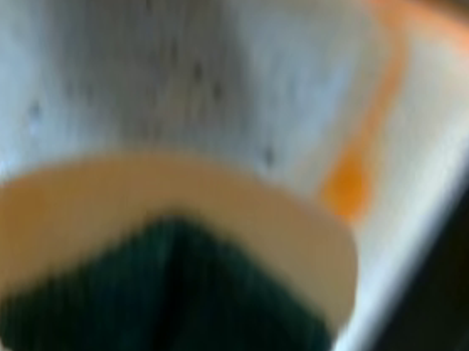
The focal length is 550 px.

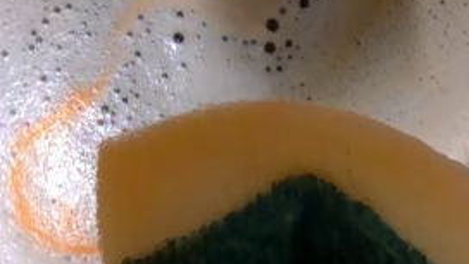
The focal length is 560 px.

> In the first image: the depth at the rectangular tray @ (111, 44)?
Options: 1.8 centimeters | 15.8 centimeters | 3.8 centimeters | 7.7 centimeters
15.8 centimeters
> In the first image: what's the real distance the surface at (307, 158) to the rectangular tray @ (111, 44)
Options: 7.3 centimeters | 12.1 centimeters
7.3 centimeters
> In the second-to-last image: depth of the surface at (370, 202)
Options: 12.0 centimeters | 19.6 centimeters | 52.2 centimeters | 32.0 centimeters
19.6 centimeters
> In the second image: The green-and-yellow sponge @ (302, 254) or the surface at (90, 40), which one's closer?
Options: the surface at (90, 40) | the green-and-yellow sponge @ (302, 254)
the green-and-yellow sponge @ (302, 254)
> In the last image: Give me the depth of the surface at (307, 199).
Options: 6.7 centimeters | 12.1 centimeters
6.7 centimeters
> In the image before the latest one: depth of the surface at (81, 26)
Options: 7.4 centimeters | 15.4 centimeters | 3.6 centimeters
15.4 centimeters
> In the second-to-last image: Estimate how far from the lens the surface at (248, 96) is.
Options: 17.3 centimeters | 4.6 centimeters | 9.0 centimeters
17.3 centimeters
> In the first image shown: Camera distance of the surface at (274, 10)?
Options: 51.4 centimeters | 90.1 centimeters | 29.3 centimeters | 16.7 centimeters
16.7 centimeters
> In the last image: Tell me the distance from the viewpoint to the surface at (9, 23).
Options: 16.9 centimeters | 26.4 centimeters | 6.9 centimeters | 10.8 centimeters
16.9 centimeters
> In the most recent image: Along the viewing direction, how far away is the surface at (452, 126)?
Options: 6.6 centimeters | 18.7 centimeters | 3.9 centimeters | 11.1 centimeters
18.7 centimeters
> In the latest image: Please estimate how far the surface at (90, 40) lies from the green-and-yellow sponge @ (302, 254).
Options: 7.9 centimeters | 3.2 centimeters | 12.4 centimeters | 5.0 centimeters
12.4 centimeters
